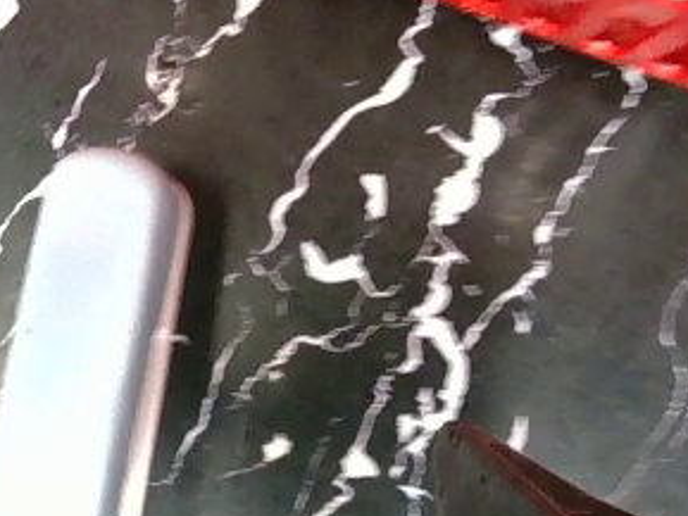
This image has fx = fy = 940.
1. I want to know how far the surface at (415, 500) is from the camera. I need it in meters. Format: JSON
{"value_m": 0.234}
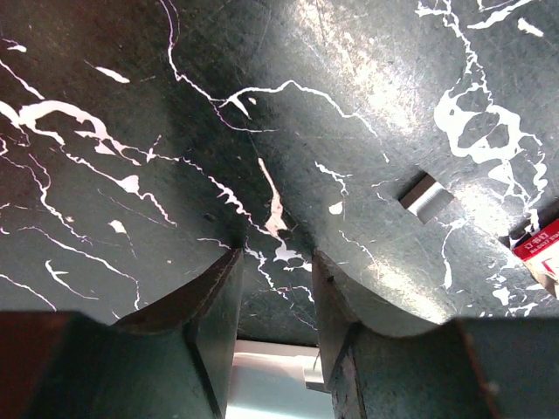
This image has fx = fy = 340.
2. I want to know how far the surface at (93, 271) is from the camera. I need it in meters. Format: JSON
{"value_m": 0.149}
